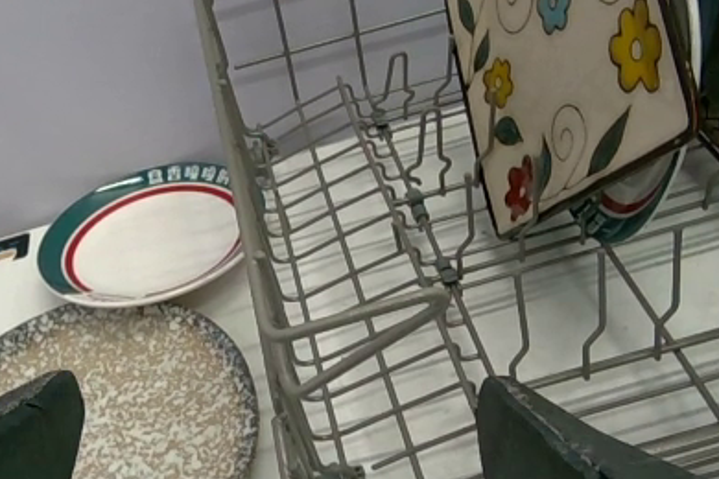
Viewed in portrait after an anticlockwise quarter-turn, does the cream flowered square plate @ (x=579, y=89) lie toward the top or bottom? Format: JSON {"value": "top"}
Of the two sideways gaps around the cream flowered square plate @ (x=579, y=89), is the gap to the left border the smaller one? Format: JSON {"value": "no"}
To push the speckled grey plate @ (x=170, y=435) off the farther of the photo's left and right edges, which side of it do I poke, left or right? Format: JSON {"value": "left"}
